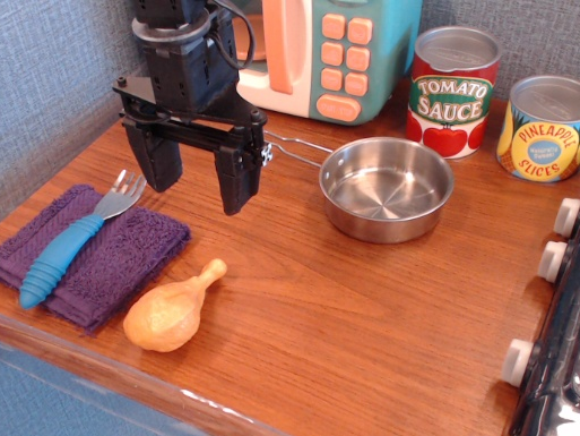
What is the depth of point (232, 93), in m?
0.39
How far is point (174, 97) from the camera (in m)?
0.37
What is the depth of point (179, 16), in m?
0.34
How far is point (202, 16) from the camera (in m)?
0.35
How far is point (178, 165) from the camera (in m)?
0.44
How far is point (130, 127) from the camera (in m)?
0.40
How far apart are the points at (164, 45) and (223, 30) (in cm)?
4.3
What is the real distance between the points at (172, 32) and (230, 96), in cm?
5.2
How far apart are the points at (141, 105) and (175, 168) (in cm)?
5.0
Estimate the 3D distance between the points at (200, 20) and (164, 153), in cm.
9.7
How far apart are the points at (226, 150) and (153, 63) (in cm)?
5.9
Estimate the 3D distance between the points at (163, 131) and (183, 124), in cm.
1.4
